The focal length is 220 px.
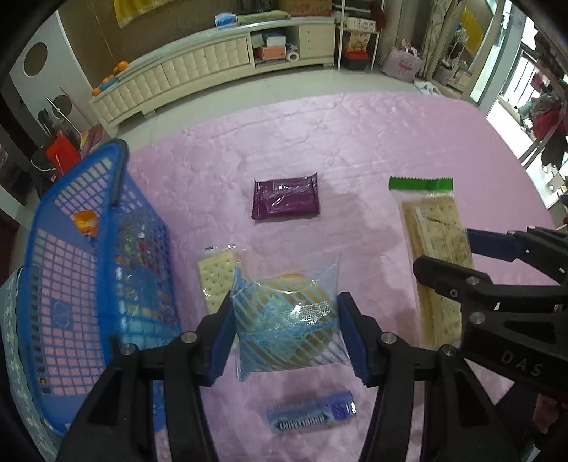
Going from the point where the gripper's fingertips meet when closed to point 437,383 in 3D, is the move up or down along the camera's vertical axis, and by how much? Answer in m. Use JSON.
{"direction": "down", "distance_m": 0.017}

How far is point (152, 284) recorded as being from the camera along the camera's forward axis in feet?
0.48

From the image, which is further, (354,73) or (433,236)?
(354,73)

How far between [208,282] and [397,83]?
65.09 inches

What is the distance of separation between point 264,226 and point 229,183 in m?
0.07

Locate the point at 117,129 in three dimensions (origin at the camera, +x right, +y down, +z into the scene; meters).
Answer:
(-1.177, -0.750, 1.015)

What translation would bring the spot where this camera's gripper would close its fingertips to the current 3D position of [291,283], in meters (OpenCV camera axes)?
(0.002, -0.013, -0.024)

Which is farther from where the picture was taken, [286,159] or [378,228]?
[286,159]

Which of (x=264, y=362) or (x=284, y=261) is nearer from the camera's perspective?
(x=264, y=362)

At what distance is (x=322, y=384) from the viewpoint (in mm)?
157

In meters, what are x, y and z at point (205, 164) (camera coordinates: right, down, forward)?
(-0.109, -0.099, 0.262)

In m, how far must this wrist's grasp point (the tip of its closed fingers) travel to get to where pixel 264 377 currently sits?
0.09

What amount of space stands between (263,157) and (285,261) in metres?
0.14

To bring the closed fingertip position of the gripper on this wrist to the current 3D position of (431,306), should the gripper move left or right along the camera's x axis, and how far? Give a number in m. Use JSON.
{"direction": "right", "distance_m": 0.087}

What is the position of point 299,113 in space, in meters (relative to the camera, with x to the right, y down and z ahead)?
(0.017, -0.192, 0.296)

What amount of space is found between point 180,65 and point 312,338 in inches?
55.72

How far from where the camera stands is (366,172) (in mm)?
245

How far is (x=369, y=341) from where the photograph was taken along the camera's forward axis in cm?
7.5

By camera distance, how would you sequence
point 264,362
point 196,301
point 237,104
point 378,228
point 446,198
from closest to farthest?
1. point 264,362
2. point 446,198
3. point 196,301
4. point 378,228
5. point 237,104

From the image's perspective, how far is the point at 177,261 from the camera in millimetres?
209

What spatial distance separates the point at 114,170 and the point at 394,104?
0.43 metres

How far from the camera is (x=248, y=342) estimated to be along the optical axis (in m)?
0.10

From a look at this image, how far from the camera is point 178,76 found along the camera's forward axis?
894 millimetres

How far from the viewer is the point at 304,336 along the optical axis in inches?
3.87

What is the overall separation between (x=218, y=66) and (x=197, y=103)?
26.2 centimetres

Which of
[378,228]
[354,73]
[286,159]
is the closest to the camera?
[378,228]

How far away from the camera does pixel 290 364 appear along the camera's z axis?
101mm
